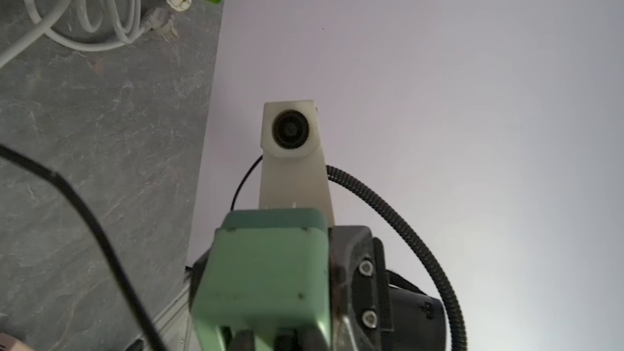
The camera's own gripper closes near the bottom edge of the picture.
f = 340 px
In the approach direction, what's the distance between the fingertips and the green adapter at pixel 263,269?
around 1.2 cm

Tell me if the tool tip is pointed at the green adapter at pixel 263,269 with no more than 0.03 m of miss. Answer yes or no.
yes

